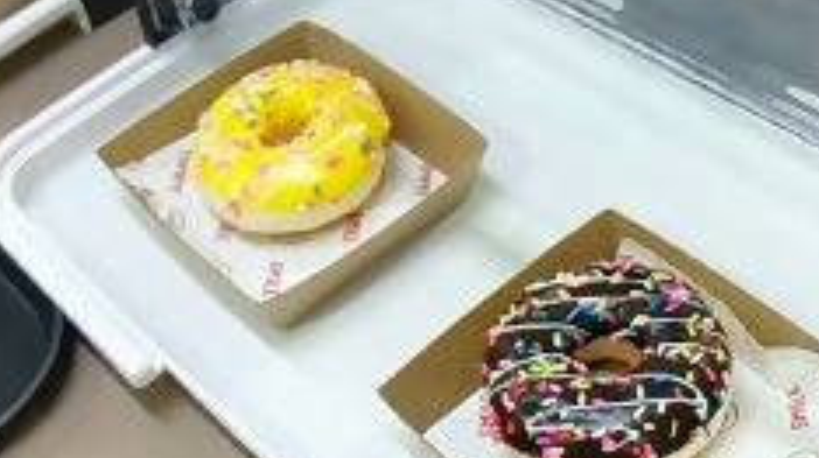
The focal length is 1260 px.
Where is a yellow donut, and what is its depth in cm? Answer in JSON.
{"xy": [292, 148], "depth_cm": 56.5}
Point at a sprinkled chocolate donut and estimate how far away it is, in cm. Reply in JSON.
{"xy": [610, 358], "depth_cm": 46.1}
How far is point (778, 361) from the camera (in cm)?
47.0
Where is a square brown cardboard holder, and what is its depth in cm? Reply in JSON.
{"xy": [432, 131], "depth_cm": 58.2}
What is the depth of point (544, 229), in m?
0.559
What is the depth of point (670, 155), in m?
0.583
